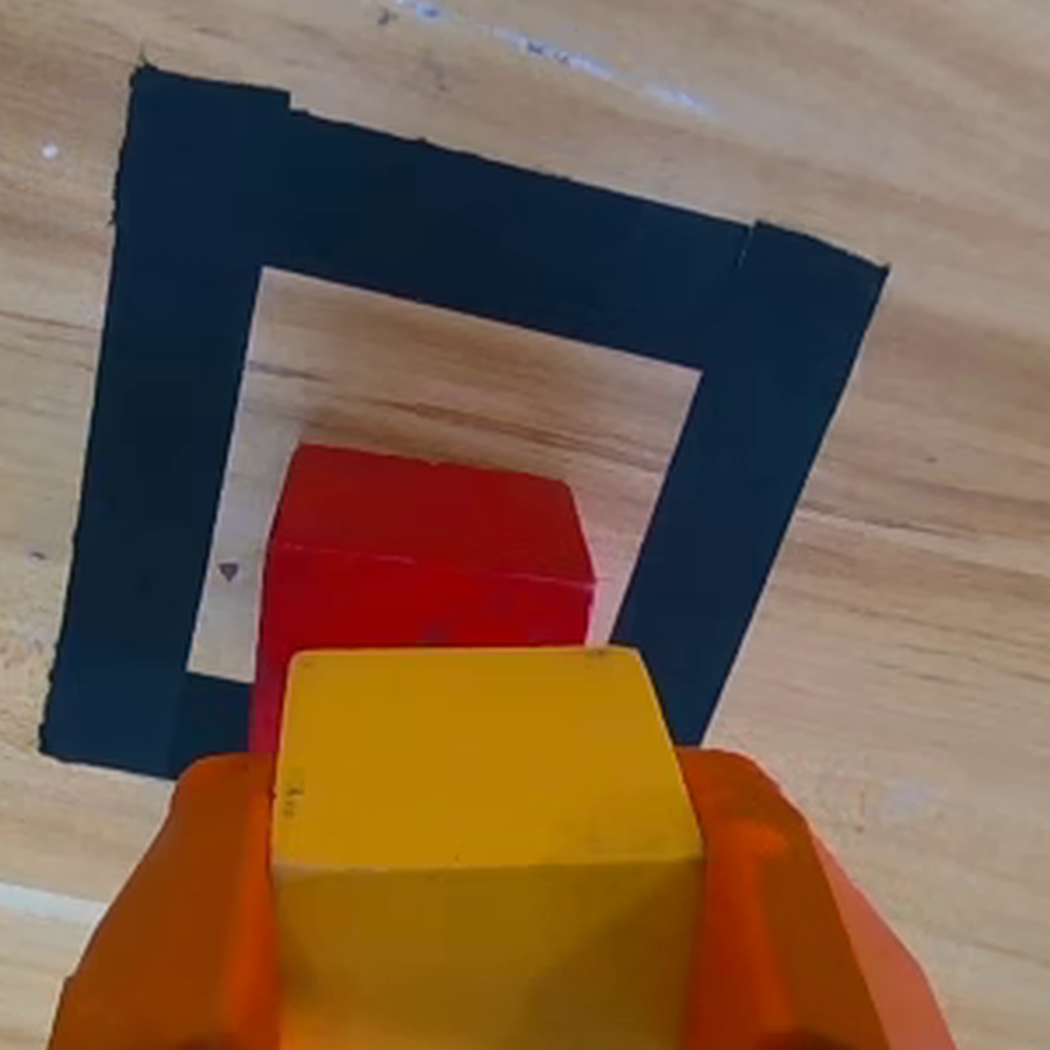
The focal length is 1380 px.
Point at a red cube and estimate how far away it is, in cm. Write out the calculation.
Pixel: (425, 568)
Opposite edges: (260, 595), (588, 628)
Size in pixels = sqrt((588 - 260)^2 + (628 - 595)^2) = 330 px
Real size ≈ 3.9 cm
Distance = focal length * real size / size in pixels = 1380 * 3.9 / 330 = 16.3 cm
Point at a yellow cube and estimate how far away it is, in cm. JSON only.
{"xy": [460, 775], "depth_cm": 13.4}
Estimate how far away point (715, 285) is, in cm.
18.6
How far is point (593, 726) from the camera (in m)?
0.14
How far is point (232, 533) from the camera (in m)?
0.20
